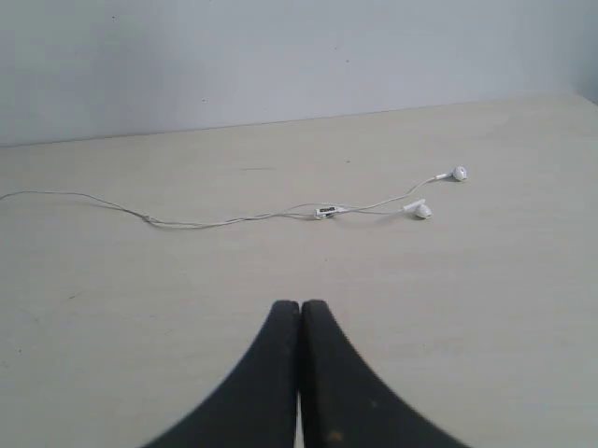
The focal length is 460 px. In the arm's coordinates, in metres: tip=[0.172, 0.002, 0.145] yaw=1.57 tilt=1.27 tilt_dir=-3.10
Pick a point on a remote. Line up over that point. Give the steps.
Remote: pixel (326, 211)
Spot straight below the gripper: below the image
Offset right in the image ≈ 0.012 m
Offset up in the image ≈ 0.302 m
Image right, in the arm's axes = (cos(yaw), sin(yaw)) = (cos(1.57), sin(1.57)) = (0.001, 1.000)
Image up, in the arm's axes = (-sin(yaw), cos(yaw)) = (-1.000, 0.001)
Move = offset right * image right + offset up * image up = 0.012 * (0.001, 1.000) + 0.302 * (-1.000, 0.001) = (-0.302, 0.012) m
Target = tip + move = (0.172, 0.002) + (-0.302, 0.012) = (-0.130, 0.014) m
Distance to move = sqrt((-0.302)^2 + 0.012^2) = 0.302 m
Lined up already (within 0.02 m)? 0.302 >= 0.02, so no
